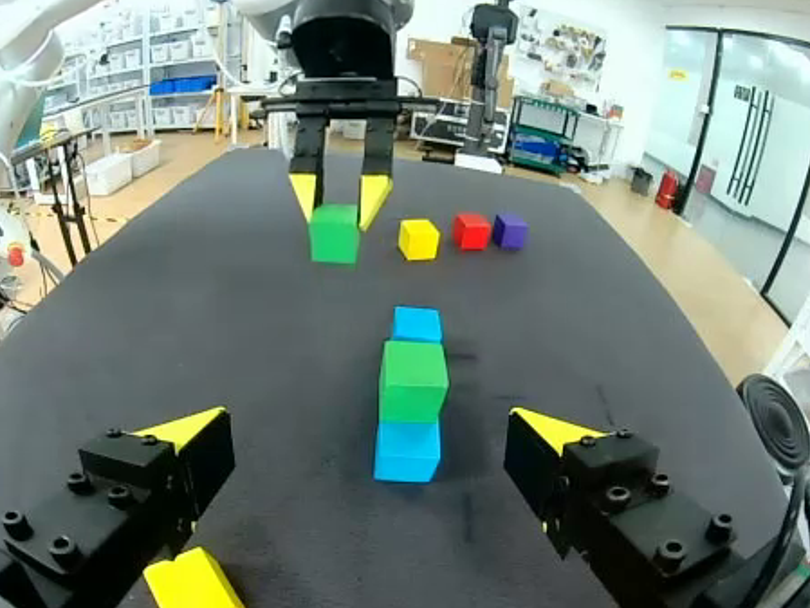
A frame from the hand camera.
### If a tracker's offset is estimated x minus true x (rightward positive), and it put the estimate on the purple cube at (509, 231) when the truth was the yellow cube at (193, 581), is the offset negative or positive?
[a] negative
[b] positive
[b]

### To grab the purple cube at (509, 231) from the side while staying clear of the yellow cube at (193, 581), approach from its right or left side, camera's view?
[a] right
[b] left
[a]

### If pixels are streamed from the bottom row upward, does the purple cube at (509, 231) arrive before the green cube at (414, 370)?
[a] no
[b] yes
[a]

### Subtracting the camera distance of the blue cube at (405, 446) from that of the yellow cube at (193, 581), is the result positive or negative?
[a] negative
[b] positive
[a]

### If the camera moved only as far as the purple cube at (509, 231) is away, would it still fall short of the blue cube at (405, 446)?
[a] yes
[b] no
[b]

